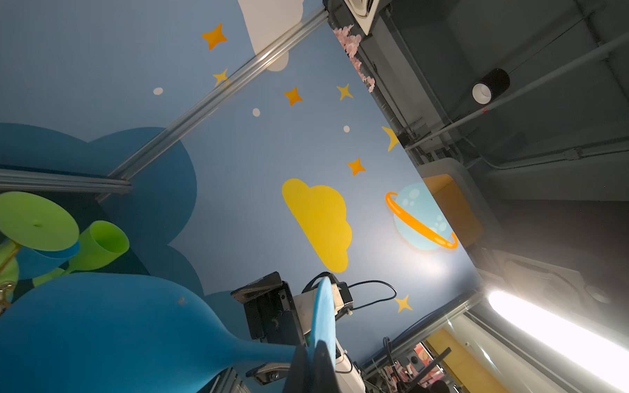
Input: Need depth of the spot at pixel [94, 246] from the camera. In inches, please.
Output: It's about 18.1 in away.
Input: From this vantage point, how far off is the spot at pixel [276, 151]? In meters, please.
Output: Depth: 0.808 m.
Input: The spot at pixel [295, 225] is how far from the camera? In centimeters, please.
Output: Looks like 81.2 cm.
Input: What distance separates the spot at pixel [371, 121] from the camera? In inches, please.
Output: Roughly 32.1 in.
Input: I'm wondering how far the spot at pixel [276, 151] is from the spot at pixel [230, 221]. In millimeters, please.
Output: Just about 275 mm.
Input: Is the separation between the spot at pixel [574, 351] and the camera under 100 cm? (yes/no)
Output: Yes
